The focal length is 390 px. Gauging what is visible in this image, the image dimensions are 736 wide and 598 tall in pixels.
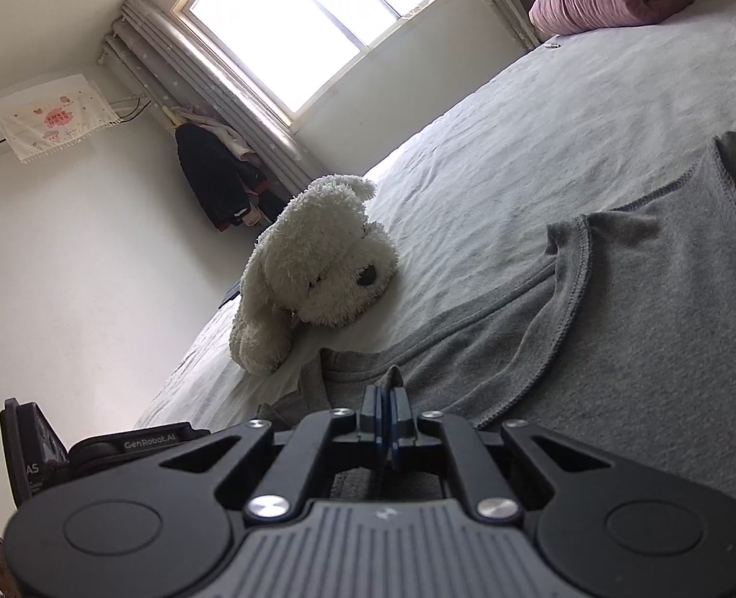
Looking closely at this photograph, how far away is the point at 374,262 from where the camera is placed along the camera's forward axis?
0.346 meters

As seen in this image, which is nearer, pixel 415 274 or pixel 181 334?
pixel 415 274

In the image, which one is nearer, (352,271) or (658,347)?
(658,347)

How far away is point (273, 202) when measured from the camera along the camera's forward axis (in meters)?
2.426

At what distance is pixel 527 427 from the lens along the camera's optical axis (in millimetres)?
83

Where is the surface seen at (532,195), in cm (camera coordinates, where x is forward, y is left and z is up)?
(26.7, -12.3, 7.8)

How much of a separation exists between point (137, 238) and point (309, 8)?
1717 mm

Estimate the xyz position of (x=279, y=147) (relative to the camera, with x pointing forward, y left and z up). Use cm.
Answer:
(221.4, 54.5, 92.4)

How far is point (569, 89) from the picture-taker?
1.322ft

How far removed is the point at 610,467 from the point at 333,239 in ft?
0.960

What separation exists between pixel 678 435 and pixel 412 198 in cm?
48.5

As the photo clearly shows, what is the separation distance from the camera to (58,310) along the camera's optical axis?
1.359m

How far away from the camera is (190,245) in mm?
2136

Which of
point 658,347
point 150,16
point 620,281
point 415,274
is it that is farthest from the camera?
point 150,16

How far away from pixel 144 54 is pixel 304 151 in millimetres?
1448

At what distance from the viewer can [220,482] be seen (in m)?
0.063

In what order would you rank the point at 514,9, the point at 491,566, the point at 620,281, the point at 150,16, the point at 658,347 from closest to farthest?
the point at 491,566
the point at 658,347
the point at 620,281
the point at 514,9
the point at 150,16

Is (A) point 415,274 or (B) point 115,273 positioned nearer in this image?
(A) point 415,274

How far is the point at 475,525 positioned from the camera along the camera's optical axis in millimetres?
52

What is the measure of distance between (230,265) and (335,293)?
2144 millimetres

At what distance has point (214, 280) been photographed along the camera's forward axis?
7.145 ft

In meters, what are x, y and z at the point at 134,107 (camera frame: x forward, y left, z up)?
(2.098, 1.619, 1.311)

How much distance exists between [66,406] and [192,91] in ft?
6.640
